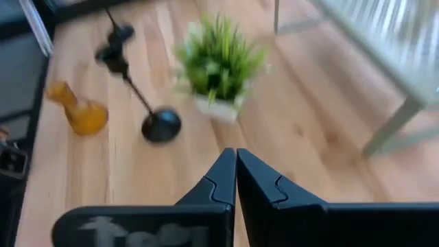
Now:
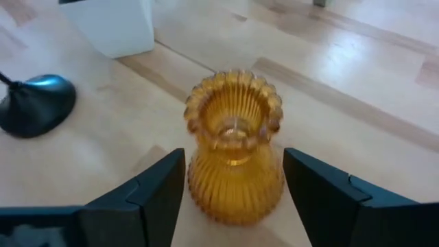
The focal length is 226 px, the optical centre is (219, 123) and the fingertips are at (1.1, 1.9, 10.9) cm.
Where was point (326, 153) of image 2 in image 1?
out of view
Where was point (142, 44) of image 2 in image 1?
[227, 120]
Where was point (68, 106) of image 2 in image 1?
[173, 133]
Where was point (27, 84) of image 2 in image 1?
[157, 113]
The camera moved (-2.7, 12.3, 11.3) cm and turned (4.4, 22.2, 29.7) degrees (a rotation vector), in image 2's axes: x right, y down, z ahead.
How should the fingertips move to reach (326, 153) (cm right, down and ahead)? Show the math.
Same point in image 1: out of view, so can't triangulate
Depth by eye ≈ 16.1 cm
Right of the camera = (x - centre x) · depth / focal length = (326 - 219) · 16.1 / 226 = 7.6 cm
Down from the camera = (y - centre y) · depth / focal length = (153 - 123) · 16.1 / 226 = 2.1 cm
From the fingertips = (right, down, depth) - fingertips = (7.6, 2.1, 16.1) - (1.1, 1.9, 10.9) = (6.5, 0.2, 5.2) cm
Between the fingers? no
